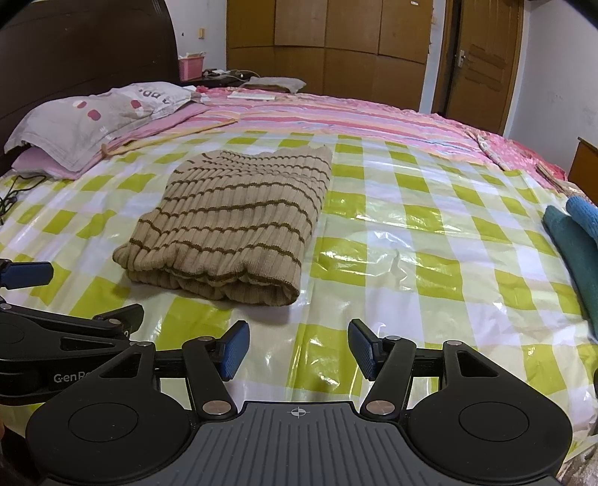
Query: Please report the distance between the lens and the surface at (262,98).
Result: ~105.9 cm.
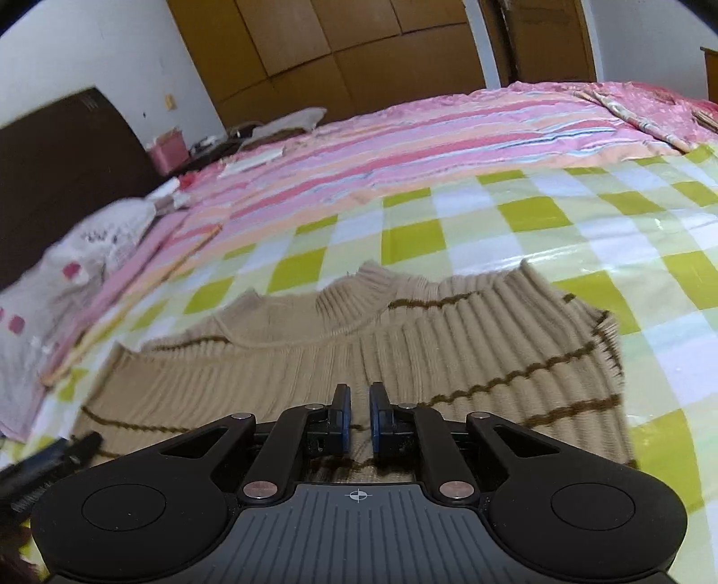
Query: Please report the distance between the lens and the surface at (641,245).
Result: ~18.7 cm.
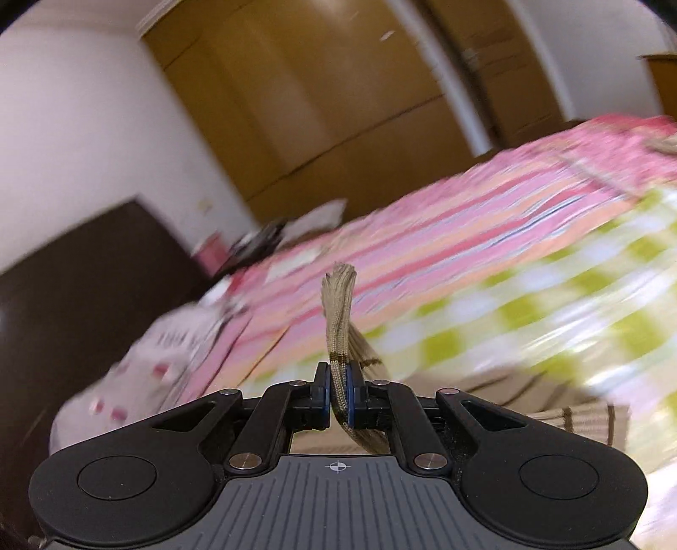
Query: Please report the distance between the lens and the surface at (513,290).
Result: ~38.8 cm.
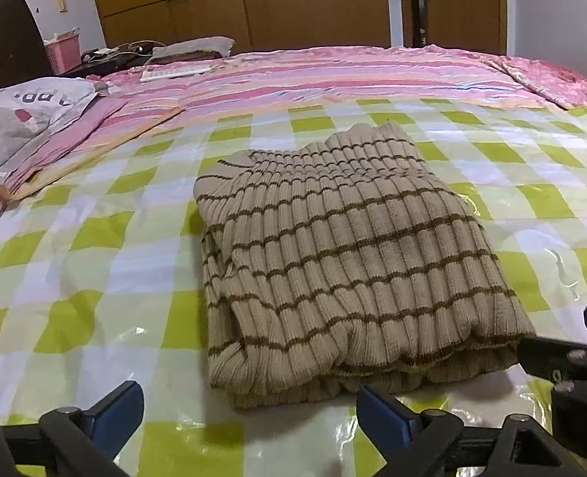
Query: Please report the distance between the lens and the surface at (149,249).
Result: ~31.4 cm.
